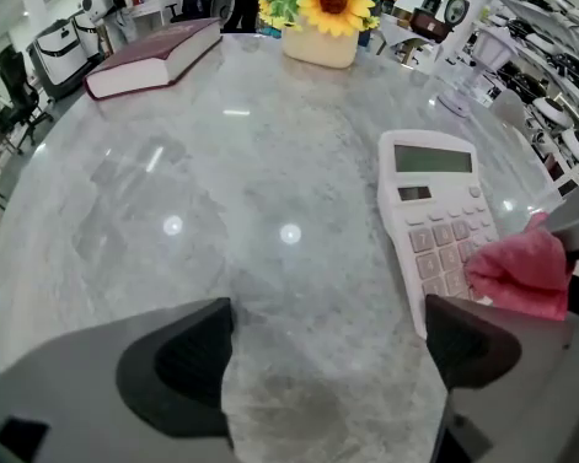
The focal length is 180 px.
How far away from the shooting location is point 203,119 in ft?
0.551

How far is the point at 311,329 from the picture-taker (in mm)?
105

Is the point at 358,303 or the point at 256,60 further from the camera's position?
the point at 256,60

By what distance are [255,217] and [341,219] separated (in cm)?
6.1

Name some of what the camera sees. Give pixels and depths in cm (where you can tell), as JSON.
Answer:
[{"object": "marble table", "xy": [202, 204], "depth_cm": 13.3}, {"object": "white calculator", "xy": [435, 211], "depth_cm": 10.8}, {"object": "dark red book", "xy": [154, 59]}, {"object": "sunflower pot", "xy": [326, 16]}, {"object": "cloth", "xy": [521, 267]}]

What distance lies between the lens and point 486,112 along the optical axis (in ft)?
0.900

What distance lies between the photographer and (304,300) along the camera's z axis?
111 mm

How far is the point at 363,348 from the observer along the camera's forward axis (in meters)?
0.100

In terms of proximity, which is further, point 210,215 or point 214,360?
point 210,215

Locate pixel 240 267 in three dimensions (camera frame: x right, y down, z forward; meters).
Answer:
(-0.031, 0.022, 0.118)

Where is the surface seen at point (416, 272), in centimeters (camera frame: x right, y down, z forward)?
(7.8, 2.8, 9.9)

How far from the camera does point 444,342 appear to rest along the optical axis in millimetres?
66

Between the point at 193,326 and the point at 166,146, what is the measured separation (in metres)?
0.156

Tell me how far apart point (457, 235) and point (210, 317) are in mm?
169

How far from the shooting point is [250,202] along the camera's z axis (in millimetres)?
135

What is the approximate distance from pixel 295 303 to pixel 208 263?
2.34 inches

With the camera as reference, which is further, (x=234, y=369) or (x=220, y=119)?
(x=220, y=119)

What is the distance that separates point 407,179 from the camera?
0.112 m
